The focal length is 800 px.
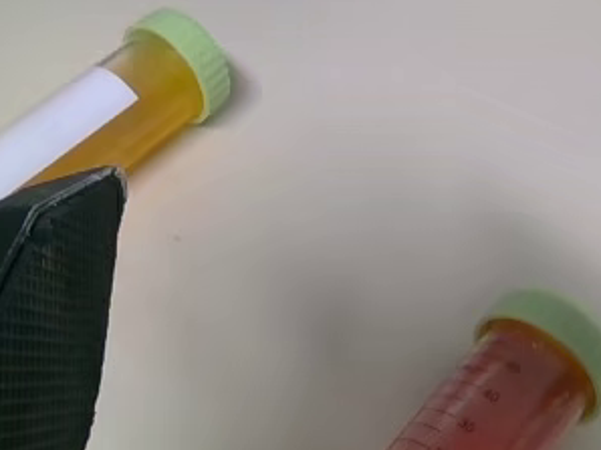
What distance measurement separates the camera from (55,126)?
20.9cm

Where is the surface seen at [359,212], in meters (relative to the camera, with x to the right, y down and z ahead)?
(0.018, -0.004, 0.236)

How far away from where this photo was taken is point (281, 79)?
10.50 inches

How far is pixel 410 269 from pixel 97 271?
14.3 cm

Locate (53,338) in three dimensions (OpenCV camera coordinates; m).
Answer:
(-0.024, 0.011, 0.079)

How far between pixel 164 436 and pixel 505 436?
80 millimetres

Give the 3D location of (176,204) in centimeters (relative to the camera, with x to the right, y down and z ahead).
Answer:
(-3.6, -0.6, 23.2)

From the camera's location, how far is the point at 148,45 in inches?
9.10

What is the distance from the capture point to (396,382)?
8.22 inches

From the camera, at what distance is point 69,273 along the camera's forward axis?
0.277 ft

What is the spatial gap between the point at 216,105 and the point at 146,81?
0.086ft

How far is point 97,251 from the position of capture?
0.313 ft

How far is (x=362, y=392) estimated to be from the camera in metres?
0.21

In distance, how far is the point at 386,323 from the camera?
0.22 metres

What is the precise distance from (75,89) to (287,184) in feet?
0.22

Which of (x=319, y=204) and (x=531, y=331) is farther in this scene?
(x=319, y=204)

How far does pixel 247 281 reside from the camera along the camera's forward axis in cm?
21.9

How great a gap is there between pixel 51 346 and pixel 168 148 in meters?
0.17

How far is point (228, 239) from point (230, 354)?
0.04m
